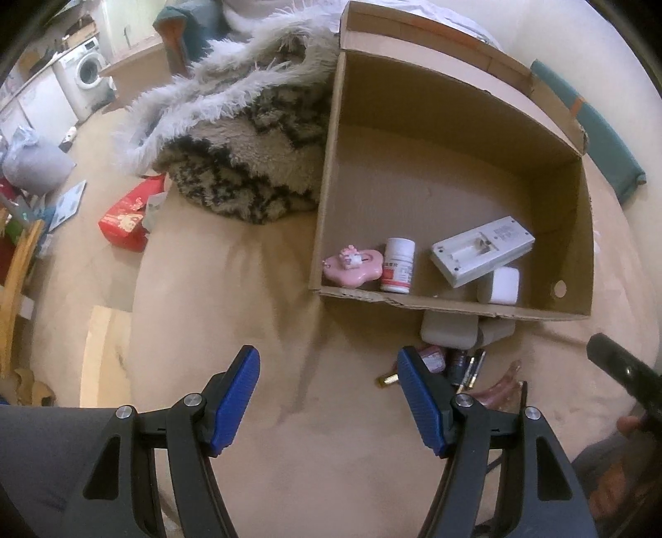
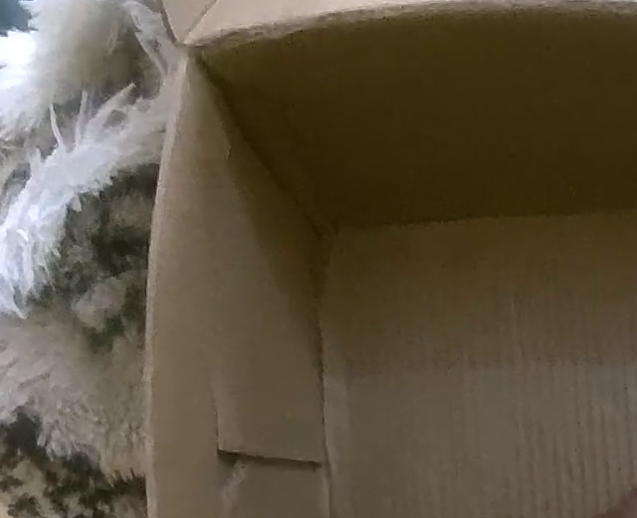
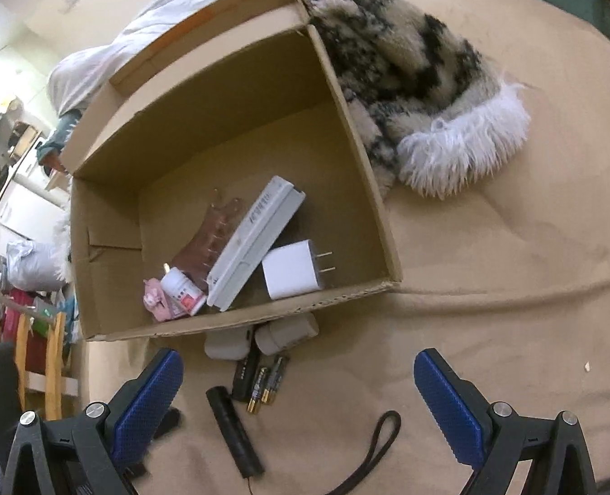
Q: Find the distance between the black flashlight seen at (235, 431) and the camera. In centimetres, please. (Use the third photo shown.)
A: 18.7 cm.
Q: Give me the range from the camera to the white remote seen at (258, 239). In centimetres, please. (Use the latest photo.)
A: 21.3 cm.
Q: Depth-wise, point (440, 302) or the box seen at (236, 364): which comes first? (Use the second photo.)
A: The box seen at (236, 364).
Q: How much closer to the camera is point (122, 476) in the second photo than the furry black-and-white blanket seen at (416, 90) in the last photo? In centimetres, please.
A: 5.3 cm.
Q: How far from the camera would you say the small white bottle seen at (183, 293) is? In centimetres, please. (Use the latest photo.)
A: 24.3 cm.
